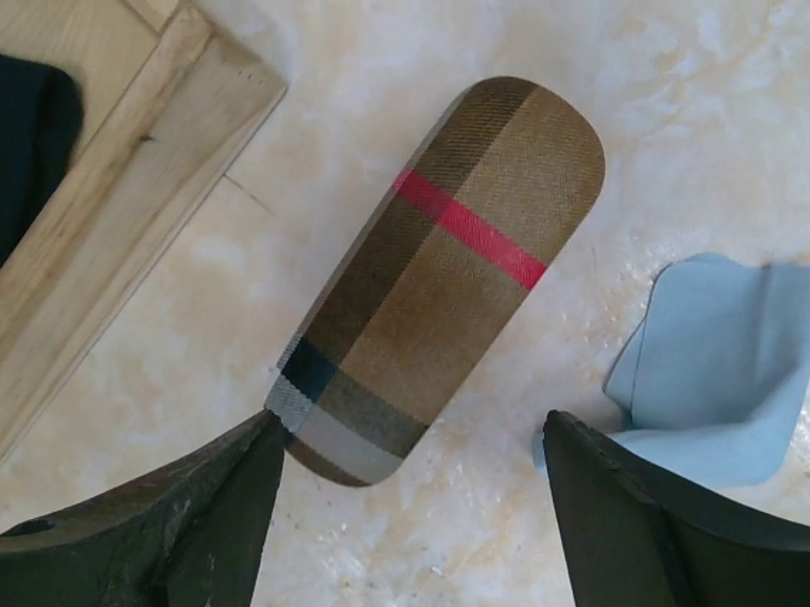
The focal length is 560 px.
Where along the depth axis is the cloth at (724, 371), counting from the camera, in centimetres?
18.9 cm, roughly.
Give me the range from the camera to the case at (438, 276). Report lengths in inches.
About 7.2 in.
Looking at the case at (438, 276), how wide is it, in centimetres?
I'd say 5.8 cm.
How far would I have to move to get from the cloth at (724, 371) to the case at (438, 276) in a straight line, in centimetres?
They're about 10.3 cm apart.
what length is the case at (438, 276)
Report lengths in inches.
Roughly 6.1 in.
